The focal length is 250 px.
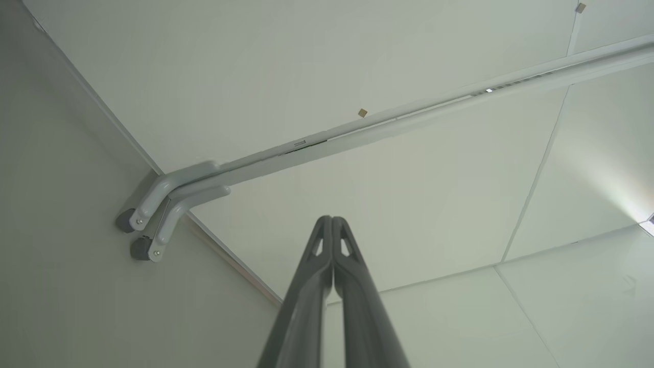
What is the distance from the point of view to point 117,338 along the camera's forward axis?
19.51 inches

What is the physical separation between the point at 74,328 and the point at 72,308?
36 mm

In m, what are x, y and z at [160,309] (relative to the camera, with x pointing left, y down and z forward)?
(0.429, 0.339, 0.618)

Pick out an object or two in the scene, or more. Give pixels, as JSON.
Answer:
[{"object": "grey-white rail", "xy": [409, 122]}]

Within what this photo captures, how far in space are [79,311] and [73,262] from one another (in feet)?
0.314

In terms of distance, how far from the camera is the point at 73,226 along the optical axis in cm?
49.3

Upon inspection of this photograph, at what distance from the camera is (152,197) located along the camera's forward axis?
604 mm

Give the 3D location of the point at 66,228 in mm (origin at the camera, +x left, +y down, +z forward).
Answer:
(534, 103, 479)

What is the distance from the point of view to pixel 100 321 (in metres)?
0.478

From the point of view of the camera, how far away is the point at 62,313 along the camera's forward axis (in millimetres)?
420

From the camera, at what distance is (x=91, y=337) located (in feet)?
1.477

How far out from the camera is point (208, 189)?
60.8 cm

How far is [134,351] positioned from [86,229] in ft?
0.950

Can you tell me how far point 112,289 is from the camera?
526mm

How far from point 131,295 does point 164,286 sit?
0.329 feet
